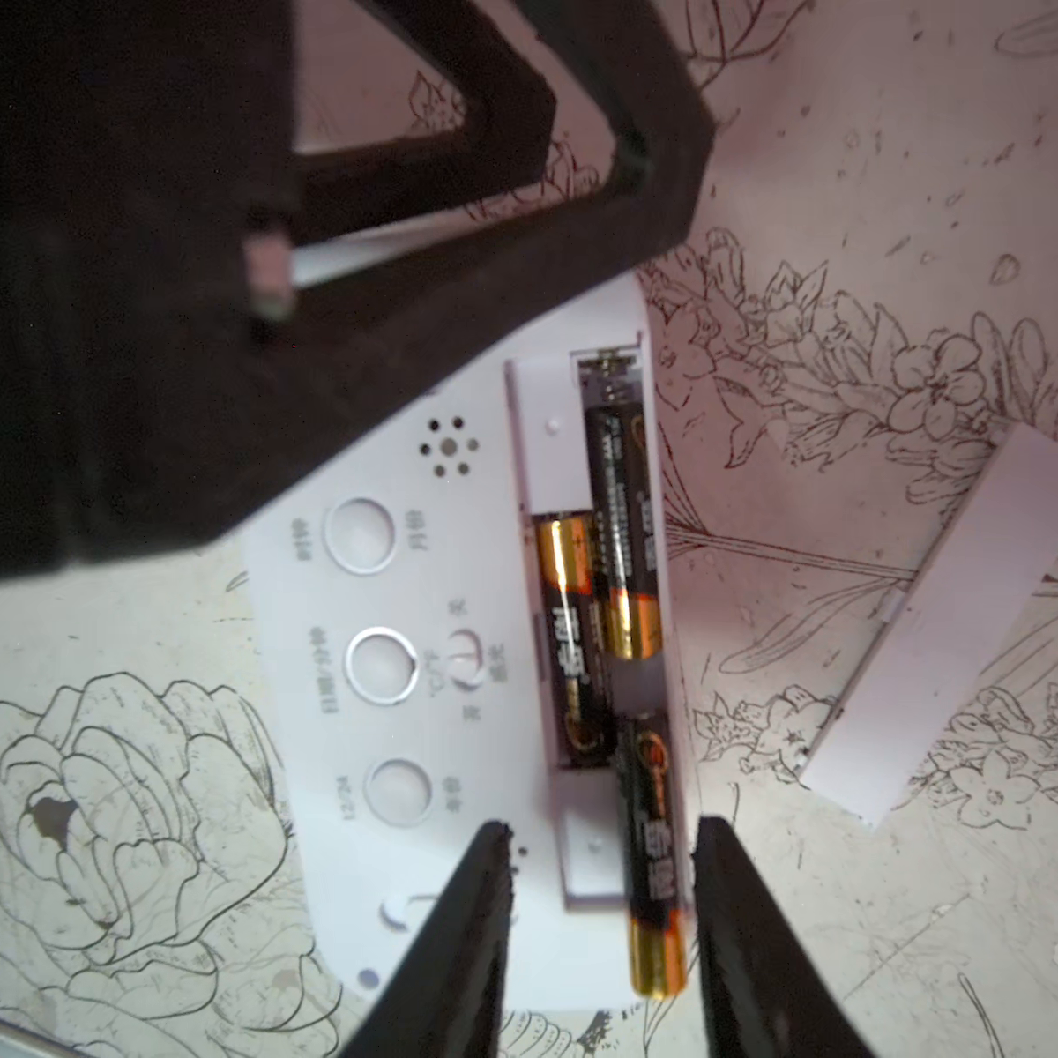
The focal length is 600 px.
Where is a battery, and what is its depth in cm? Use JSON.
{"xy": [560, 531], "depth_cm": 10.3}
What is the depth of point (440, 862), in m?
0.111
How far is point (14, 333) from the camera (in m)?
0.033
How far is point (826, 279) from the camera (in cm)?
13.5
